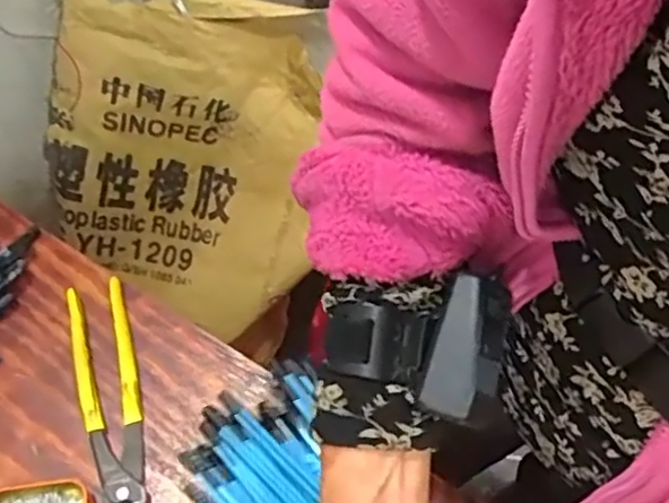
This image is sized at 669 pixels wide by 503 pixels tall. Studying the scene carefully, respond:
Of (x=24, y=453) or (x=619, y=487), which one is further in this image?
(x=24, y=453)

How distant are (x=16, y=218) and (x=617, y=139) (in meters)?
0.605

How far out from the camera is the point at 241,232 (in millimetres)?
1203

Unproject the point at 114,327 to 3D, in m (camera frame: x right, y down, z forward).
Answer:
(-0.194, 0.067, 0.619)

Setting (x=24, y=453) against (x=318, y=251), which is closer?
(x=318, y=251)

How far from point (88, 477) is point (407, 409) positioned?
33.6cm

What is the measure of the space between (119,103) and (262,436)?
0.794 metres

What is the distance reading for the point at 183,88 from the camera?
1.100 m

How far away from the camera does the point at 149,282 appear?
1.225 meters

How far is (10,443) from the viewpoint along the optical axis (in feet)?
1.905

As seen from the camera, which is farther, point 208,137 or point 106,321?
point 208,137

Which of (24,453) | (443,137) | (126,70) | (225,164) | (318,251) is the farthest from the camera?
(225,164)

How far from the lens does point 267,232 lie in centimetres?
120.4

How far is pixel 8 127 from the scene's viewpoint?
1.152 metres

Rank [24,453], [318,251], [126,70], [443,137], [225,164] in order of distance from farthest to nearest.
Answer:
[225,164]
[126,70]
[24,453]
[318,251]
[443,137]

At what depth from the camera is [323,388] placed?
34.7 centimetres

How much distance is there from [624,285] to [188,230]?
99.4cm

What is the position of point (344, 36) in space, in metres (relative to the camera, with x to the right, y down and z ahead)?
(0.004, -0.100, 0.326)

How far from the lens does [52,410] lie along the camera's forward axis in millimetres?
592

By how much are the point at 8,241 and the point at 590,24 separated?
613 millimetres

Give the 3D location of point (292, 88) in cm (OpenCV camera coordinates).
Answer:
(-6.8, -26.3, 112.9)

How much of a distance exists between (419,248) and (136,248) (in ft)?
3.181

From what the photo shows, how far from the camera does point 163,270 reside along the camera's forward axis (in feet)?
4.022
